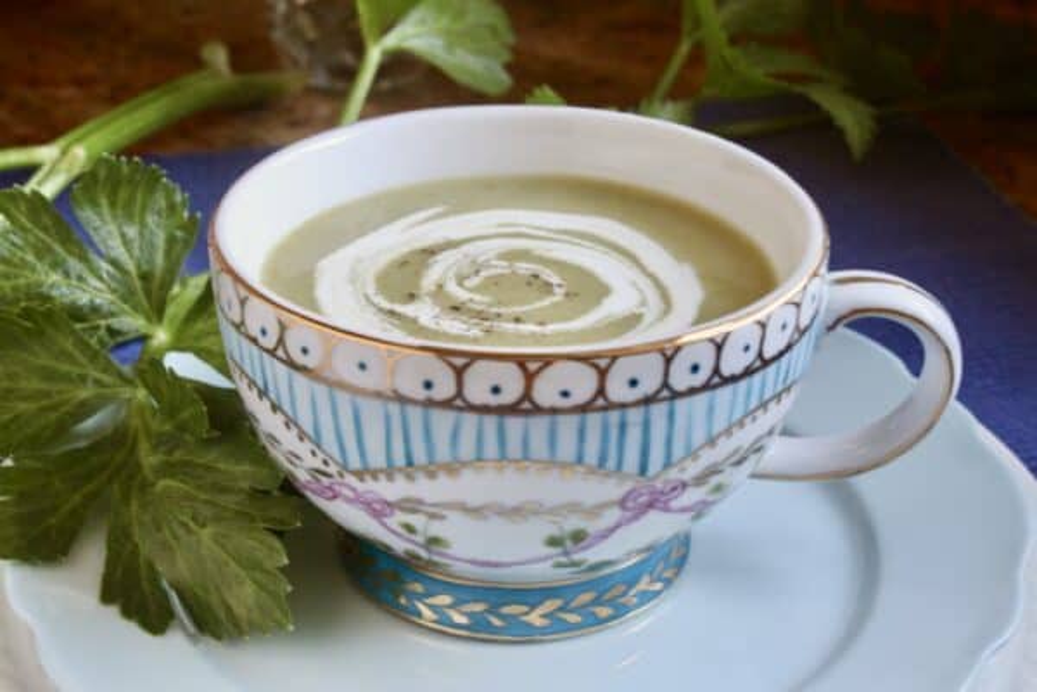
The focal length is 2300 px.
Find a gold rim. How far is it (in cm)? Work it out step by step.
Position in the image: (519, 357)
Edges: (213, 258), (820, 274)
Size in the image = sqrt((820 - 213)**2 + (274 - 258)**2) = 607 px
Physical size ~ 9.3 cm
Distance = focal length * physical size / size in the image = 2300 * 9.3 / 607 = 35.2 cm
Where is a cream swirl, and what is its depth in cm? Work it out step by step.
Position in the image: (508, 281)
Edges: (315, 277), (699, 284)
Size in the image = sqrt((699 - 315)**2 + (284 - 277)**2) = 384 px
Physical size ~ 6.7 cm
Distance = focal length * physical size / size in the image = 2300 * 6.7 / 384 = 40.1 cm
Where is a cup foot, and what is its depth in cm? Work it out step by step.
Position in the image: (512, 599)
Edges: (360, 589), (657, 595)
Size in the image = sqrt((657 - 360)**2 + (595 - 589)**2) = 297 px
Physical size ~ 5.0 cm
Distance = focal length * physical size / size in the image = 2300 * 5.0 / 297 = 38.7 cm
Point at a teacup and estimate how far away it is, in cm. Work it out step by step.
Position in the image: (547, 422)
Edges: (235, 381), (956, 376)
Size in the image = sqrt((956 - 235)**2 + (381 - 376)**2) = 721 px
Physical size ~ 11.6 cm
Distance = focal length * physical size / size in the image = 2300 * 11.6 / 721 = 37.0 cm
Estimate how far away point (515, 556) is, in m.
0.374
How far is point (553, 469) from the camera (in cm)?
35.7
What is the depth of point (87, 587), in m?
0.386
